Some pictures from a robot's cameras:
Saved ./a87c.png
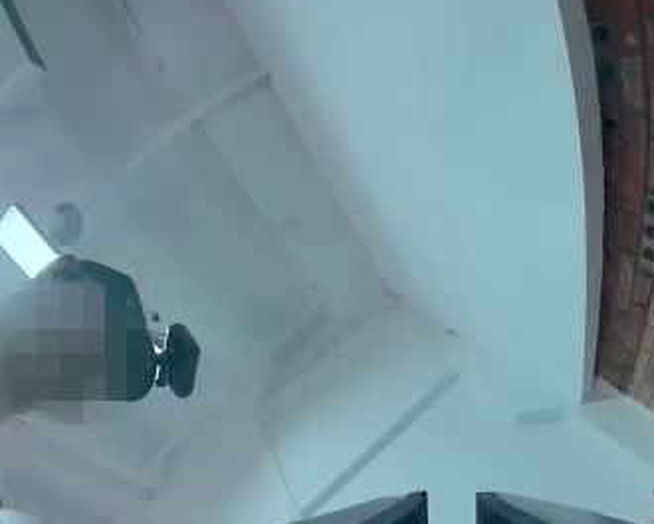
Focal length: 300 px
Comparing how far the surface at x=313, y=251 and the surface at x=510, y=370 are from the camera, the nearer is the surface at x=510, y=370.
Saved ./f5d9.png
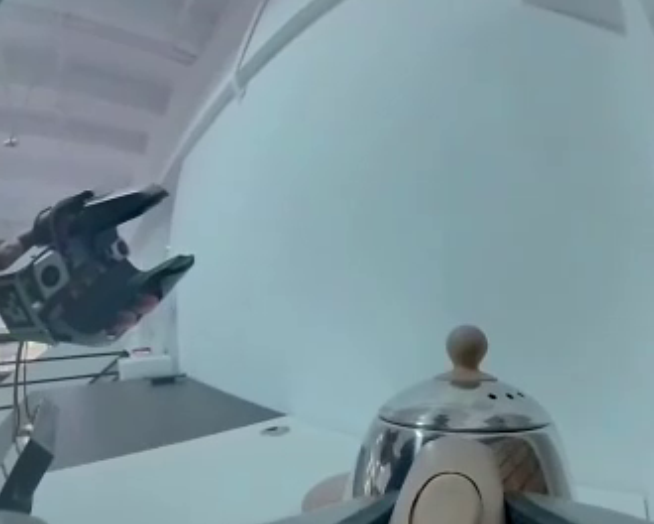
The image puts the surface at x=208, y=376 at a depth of 4.3 feet.
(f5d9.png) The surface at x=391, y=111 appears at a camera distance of 2.1 feet.
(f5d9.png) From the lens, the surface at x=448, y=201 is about 1.6 feet away.
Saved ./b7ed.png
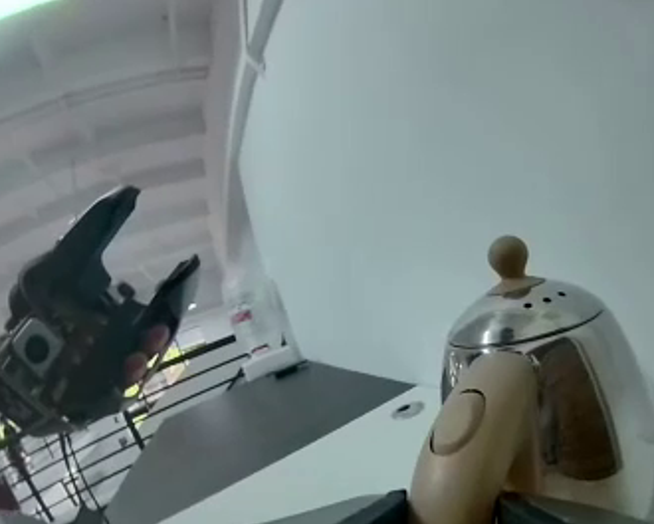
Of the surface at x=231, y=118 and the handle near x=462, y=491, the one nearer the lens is the handle near x=462, y=491.
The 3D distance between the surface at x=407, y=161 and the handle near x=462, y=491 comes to 1.8 feet.
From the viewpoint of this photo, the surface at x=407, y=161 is 1.7 feet away.
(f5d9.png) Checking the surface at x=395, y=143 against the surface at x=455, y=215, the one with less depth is the surface at x=455, y=215.
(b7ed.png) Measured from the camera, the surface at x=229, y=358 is 10.6 feet away.
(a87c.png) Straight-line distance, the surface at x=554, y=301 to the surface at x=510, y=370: 2.1 feet.
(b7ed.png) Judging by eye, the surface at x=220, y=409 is 3.9 feet from the camera.
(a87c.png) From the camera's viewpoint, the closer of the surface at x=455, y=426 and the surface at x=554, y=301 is the surface at x=554, y=301.
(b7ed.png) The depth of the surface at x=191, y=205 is 15.5 feet.
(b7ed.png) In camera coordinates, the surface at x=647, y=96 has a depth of 0.5 feet.
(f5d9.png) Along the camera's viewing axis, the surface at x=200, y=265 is 4.9 feet out.
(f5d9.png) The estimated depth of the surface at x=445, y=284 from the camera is 1.5 feet.
